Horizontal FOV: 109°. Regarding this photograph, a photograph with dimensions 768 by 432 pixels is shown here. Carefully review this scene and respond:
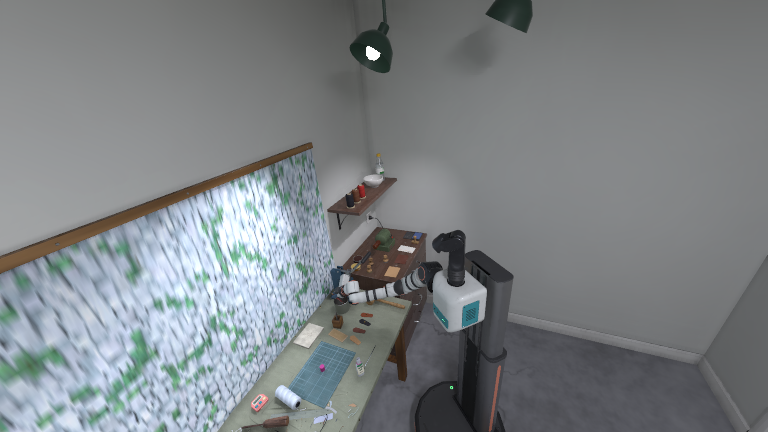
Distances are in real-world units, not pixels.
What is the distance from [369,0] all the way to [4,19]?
1.693m

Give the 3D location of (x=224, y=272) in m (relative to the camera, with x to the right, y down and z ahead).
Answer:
(-0.670, 0.237, 1.166)

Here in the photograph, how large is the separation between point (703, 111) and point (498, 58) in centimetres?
106.1

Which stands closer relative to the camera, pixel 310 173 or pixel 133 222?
pixel 133 222

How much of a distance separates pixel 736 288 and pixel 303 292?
263.9 cm

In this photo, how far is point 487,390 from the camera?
1314mm

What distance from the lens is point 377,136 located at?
2.190 m

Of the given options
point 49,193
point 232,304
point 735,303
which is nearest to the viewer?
point 49,193

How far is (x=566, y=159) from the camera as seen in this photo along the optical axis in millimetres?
1751

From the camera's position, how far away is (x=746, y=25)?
1.247 m

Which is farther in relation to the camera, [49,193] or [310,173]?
[310,173]

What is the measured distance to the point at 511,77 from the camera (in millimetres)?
1676

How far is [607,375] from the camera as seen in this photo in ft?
6.464

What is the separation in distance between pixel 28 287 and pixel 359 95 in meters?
1.861

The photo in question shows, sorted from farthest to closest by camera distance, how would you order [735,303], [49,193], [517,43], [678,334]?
[678,334], [735,303], [517,43], [49,193]

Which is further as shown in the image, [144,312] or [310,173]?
[310,173]

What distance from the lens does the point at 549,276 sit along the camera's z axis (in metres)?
2.139

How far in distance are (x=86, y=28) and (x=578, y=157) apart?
7.304 feet

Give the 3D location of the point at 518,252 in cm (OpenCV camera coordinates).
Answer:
(104.3, 28.3, 215.2)

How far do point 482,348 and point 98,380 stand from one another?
1365 millimetres

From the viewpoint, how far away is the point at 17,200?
0.656m

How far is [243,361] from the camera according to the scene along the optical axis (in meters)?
1.303

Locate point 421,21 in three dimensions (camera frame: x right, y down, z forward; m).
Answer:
(0.234, -1.214, 1.732)
